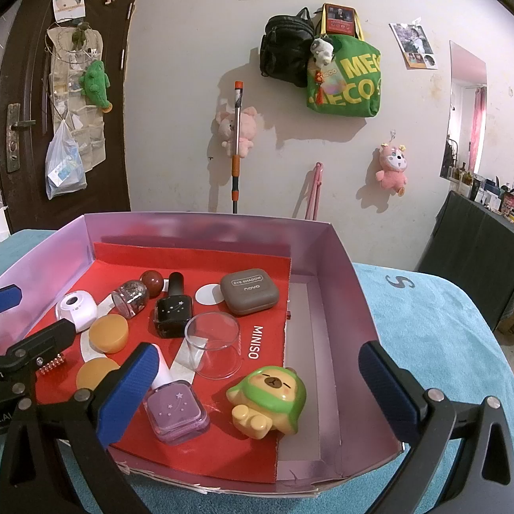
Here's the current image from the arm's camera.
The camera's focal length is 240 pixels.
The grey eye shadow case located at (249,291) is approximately 0.047 m in width.
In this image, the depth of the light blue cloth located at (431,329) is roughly 0.206 m.
